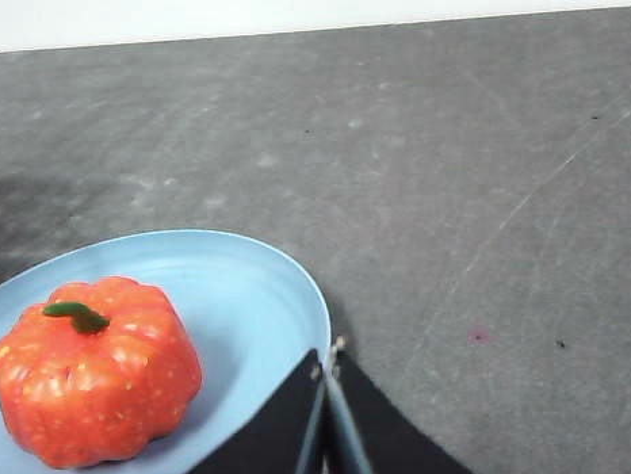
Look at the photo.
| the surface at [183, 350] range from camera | 25.2 cm |
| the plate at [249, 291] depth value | 33.1 cm |
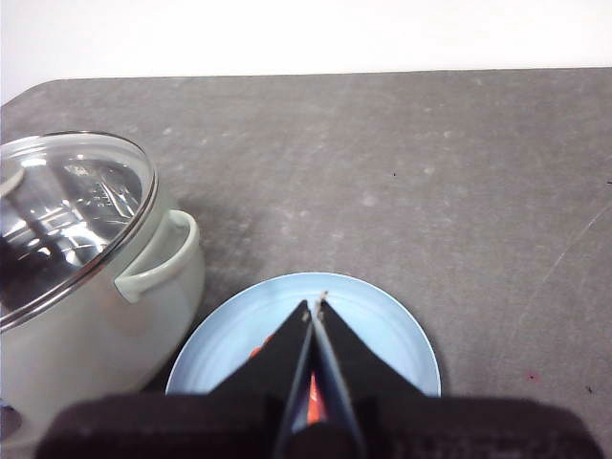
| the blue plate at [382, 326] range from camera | 35.5 cm |
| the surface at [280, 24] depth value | 72.0 cm |
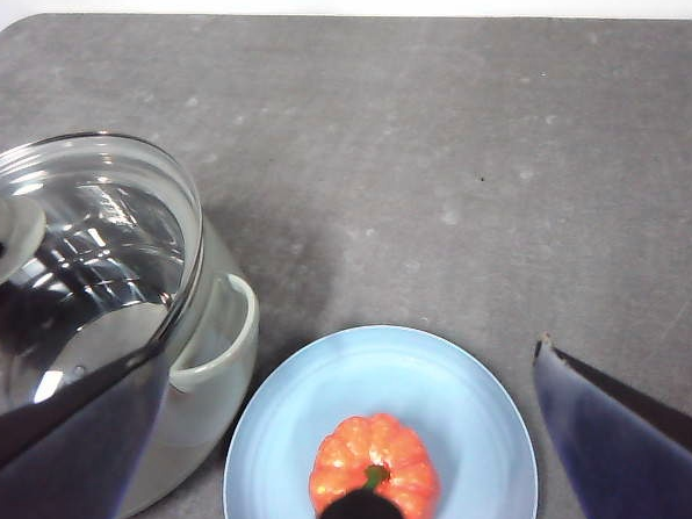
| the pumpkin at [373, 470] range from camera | 30.0 cm |
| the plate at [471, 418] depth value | 36.3 cm |
